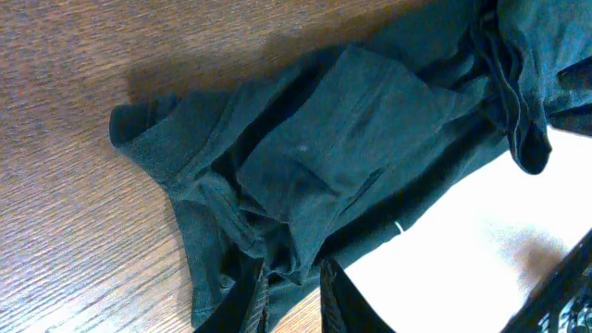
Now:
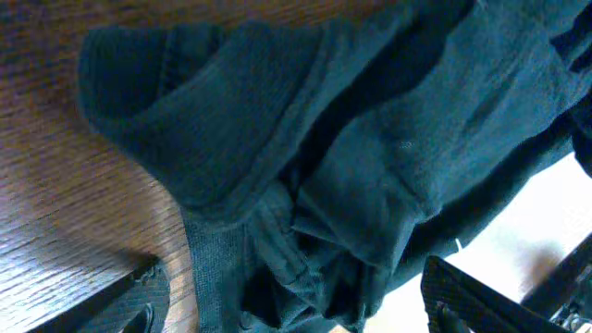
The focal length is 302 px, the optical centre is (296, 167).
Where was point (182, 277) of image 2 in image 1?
[178, 252]
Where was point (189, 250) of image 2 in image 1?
[180, 233]
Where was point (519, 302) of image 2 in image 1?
[526, 297]
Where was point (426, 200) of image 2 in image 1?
[329, 183]
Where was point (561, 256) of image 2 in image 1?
[561, 249]
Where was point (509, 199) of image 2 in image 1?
[443, 187]
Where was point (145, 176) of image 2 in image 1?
[149, 183]
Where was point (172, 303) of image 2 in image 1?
[174, 271]
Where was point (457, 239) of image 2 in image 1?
[397, 222]
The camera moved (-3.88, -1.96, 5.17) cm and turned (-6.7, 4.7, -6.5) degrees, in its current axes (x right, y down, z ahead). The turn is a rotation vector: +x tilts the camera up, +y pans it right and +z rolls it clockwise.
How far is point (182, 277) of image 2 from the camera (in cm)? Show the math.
In image 1: (178, 252)
Lens distortion: small
With the camera's turn undone = (178, 252) rotated by (6.7, -4.7, 6.5) degrees = (145, 202)
Disparity in y = 202 − 277 = -75 px
Pixels from centre = 202 − 167 = 35 px
Depth = (focal length × move down − pixels from centre × move ahead) ÷ disparity = (302 × (-1.96) − 35 × 5.17) ÷ (-75) = (-591.92 − 180.95) ÷ (-75) = -772.87 ÷ (-75) = 10.3 cm
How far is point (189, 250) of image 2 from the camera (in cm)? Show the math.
In image 1: (180, 233)
Lens distortion: small
With the camera's turn undone = (180, 233) rotated by (6.7, -4.7, 6.5) degrees = (148, 183)
Disparity in y = 183 − 250 = -67 px
Pixels from centre = 183 − 167 = 16 px
Depth = (focal length × move down − pixels from centre × move ahead) ÷ disparity = (302 × (-1.96) − 16 × 5.17) ÷ (-67) = (-591.92 − 82.72) ÷ (-67) = -674.64 ÷ (-67) = 10.1 cm
